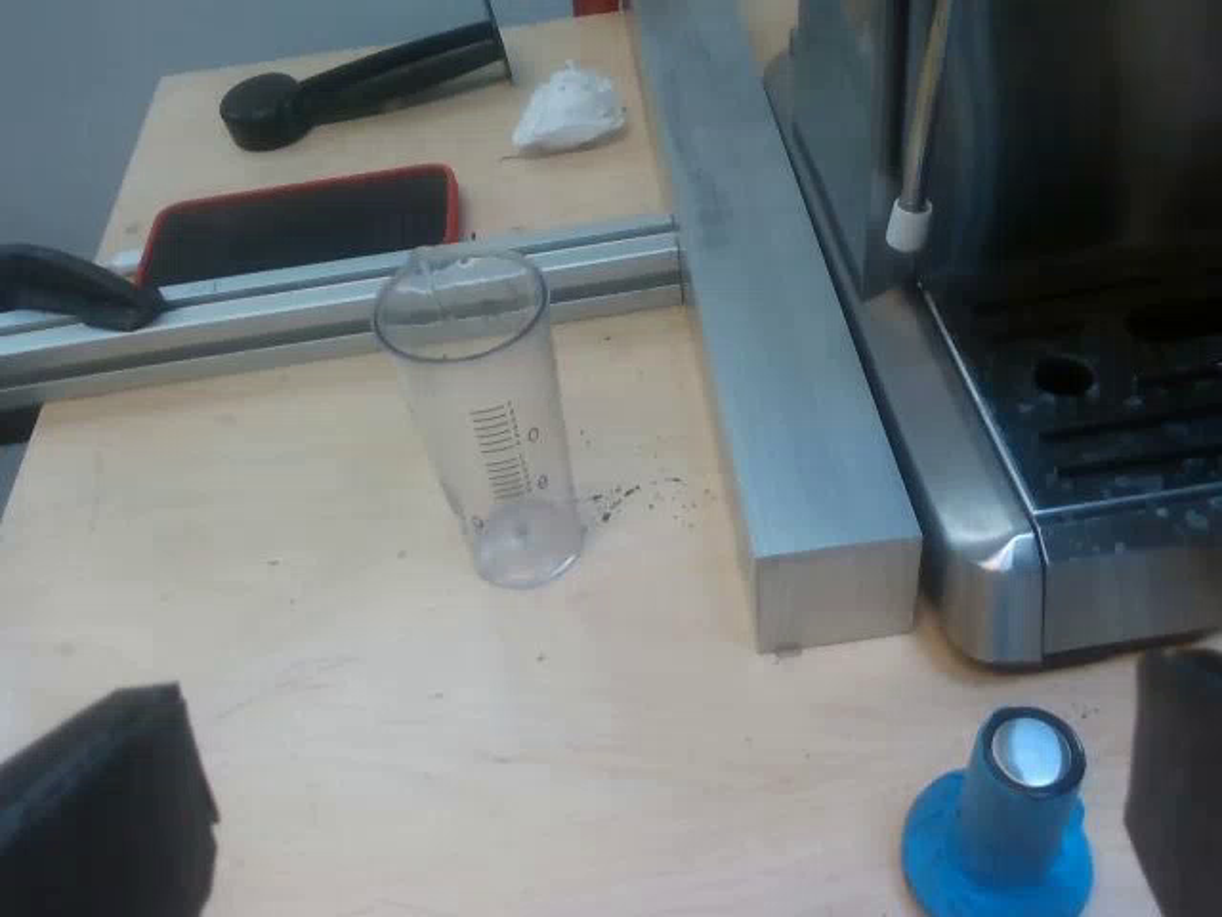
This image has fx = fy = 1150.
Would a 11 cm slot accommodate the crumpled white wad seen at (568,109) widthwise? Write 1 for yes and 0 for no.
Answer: 1
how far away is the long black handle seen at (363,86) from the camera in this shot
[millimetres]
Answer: 619 mm
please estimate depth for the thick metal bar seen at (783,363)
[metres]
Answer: 0.40 m
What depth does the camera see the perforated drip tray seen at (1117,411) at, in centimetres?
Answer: 36 cm
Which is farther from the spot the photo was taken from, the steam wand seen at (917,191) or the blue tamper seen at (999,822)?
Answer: the steam wand
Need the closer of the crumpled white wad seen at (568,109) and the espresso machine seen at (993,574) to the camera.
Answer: the espresso machine
